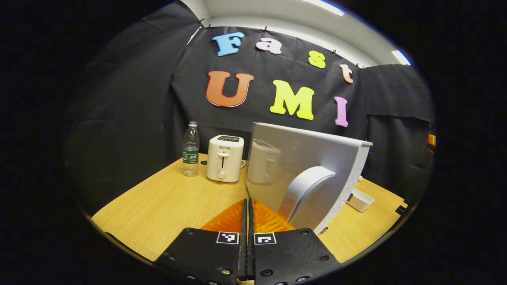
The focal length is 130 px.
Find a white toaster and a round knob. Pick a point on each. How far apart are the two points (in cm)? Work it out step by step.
White toaster: pixel (226, 145), depth ≈ 39.7 cm
Round knob: pixel (220, 174), depth ≈ 40.5 cm
Offset in the image plane ≈ 11.5 cm
Depth offset = 40.5 − 39.7 = 0.8 cm
Distance = √(offset in the image plane² + depth offset²) = √(11.5² + 0.8²) = 11.5 cm
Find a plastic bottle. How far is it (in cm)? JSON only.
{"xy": [191, 139], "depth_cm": 39.8}
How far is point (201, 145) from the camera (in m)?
0.764
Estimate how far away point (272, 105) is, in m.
0.800
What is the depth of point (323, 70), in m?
0.782
